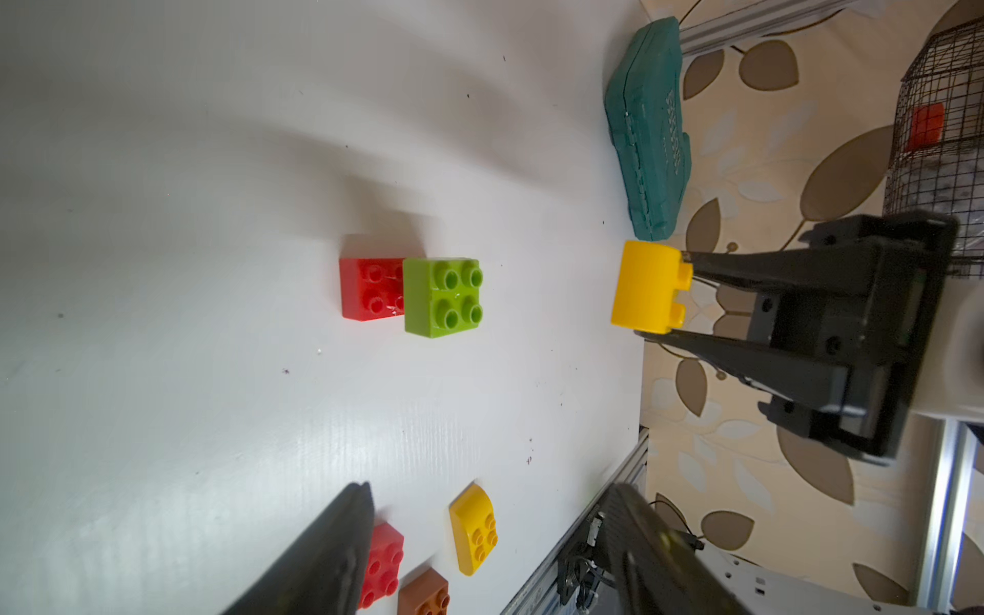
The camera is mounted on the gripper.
Question: How wide do my fingers need to spread to hold the green brick at (442, 308) in cm?
Answer: About 3.6 centimetres.

Question: If I'm looking through this camera, how far away is the small red plastic brick at (370, 276) in cm?
Answer: It's about 18.7 centimetres away.

Question: Compute the depth of the green brick at (442, 308) in camera coordinates. [cm]
Answer: That's 15.3 centimetres.

